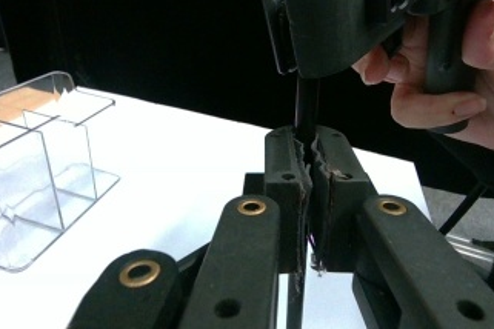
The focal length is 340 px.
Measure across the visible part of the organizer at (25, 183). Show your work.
True size ≈ 14.5 cm
Edge pixels: (31, 80), (31, 262)
Size in pixels = 262 − 80 = 182 px
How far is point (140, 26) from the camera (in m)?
1.07
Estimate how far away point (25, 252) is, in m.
0.25
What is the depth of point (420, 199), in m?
0.39
